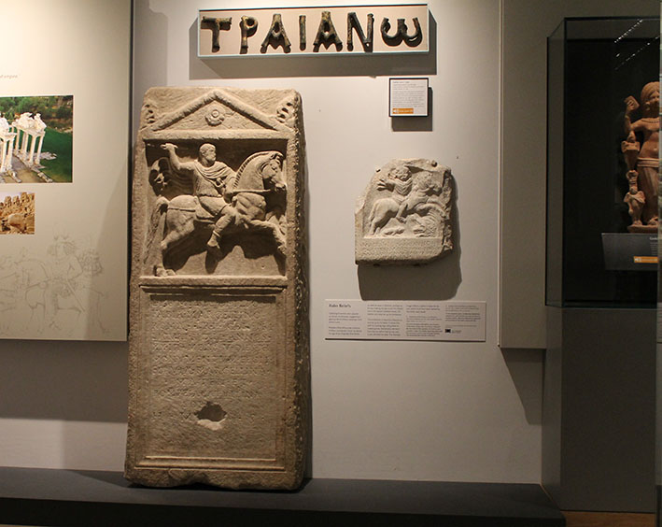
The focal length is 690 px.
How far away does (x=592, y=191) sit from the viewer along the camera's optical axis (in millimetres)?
3250

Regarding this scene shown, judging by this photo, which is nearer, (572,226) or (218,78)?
(572,226)

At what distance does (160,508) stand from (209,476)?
0.99ft

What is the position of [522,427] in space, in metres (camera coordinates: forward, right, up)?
(3.73, 1.04, -0.89)

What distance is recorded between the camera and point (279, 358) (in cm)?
355

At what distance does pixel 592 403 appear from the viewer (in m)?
3.30

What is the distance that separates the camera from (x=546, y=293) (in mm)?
3631

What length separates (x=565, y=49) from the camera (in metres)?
3.32

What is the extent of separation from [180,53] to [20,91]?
91cm

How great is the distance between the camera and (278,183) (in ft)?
11.8

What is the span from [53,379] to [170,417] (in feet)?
2.77

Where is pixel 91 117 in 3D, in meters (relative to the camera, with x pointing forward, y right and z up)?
(3.79, -1.32, 0.81)

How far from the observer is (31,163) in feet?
12.6

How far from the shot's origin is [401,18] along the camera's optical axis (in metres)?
3.74

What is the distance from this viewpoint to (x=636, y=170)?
322 centimetres

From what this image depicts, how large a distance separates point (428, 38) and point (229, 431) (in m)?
2.33

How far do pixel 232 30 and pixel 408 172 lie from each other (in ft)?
4.11

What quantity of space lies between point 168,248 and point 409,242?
128 centimetres

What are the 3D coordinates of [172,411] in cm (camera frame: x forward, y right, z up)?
(359, -83, -77)
